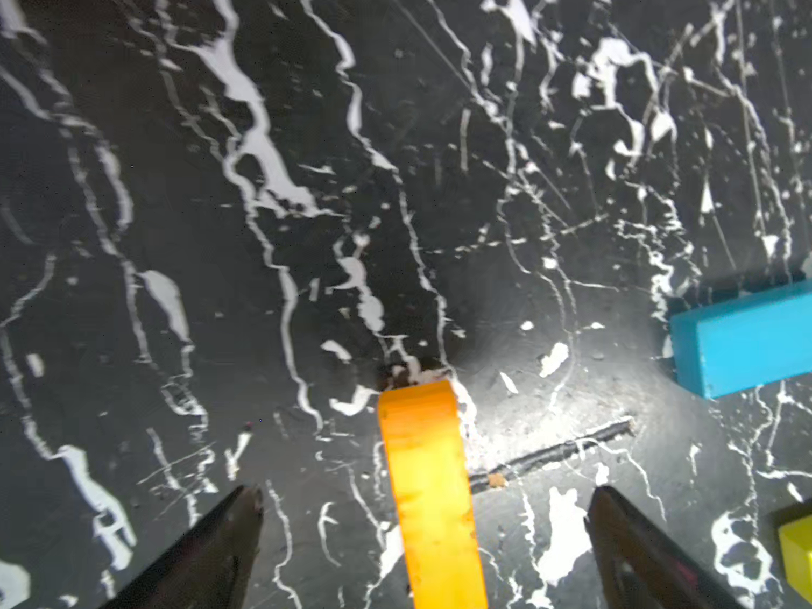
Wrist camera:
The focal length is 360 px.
1. What left/right and up/down correction puts the blue block located at (799, 329) dead ahead of the jaws? (in metres) Round it.
0.14 right; 0.02 up
2. Approach-axis distance from fingertips to the blue block located at (799, 329), please. (in metres) Round it. Digits only.
0.05
3. Teleop check — nudging the hand 0.04 meters forward, would it still be short of the orange block located at (431, 502)?
No
